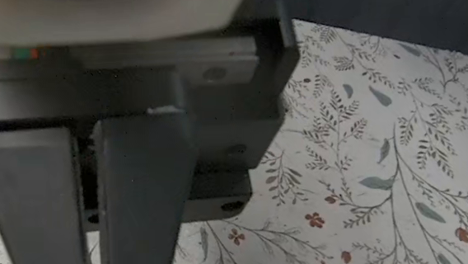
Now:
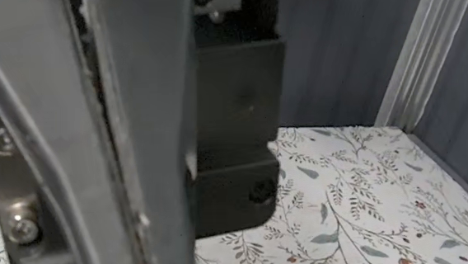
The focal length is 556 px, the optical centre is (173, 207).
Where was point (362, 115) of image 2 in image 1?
[466, 39]
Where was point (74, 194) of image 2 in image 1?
moved
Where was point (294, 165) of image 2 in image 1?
[366, 84]
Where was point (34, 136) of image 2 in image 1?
moved
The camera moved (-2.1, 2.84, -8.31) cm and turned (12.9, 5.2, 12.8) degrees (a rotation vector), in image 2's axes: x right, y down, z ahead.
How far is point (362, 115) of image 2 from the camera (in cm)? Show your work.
In image 1: (466, 39)
Lens distortion: small, but non-square pixels can throw off triangulation
Depth ≈ 91.7 cm
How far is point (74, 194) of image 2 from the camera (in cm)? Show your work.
In image 1: it moved, so can't triangulate
Depth ≈ 8.1 cm
